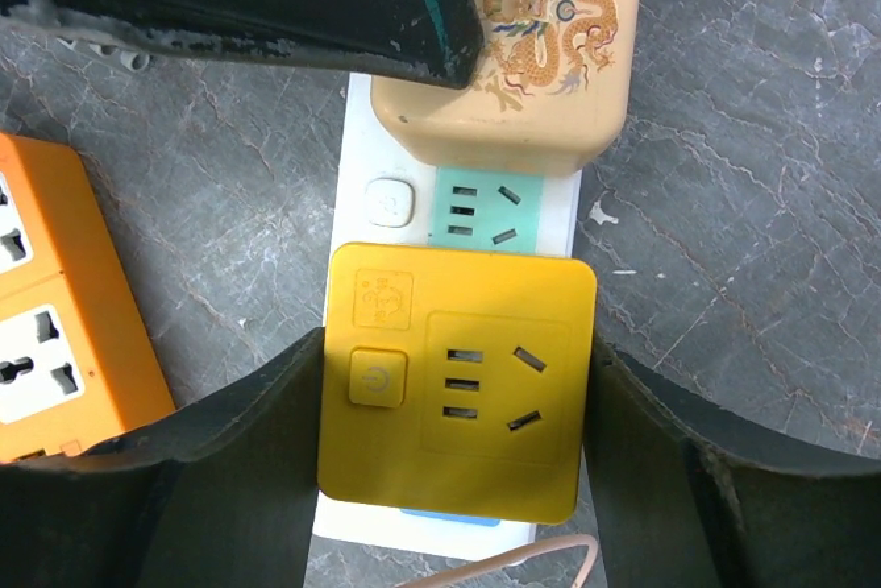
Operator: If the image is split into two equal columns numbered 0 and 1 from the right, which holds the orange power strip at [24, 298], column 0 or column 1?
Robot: column 1
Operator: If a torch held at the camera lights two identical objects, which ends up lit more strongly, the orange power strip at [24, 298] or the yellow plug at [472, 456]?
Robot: the yellow plug
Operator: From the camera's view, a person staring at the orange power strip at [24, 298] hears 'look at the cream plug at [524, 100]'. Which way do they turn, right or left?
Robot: right
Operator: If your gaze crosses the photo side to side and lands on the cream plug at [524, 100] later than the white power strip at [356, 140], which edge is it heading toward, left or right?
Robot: right
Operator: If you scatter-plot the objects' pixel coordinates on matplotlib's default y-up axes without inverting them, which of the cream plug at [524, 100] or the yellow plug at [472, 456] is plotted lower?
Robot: the cream plug
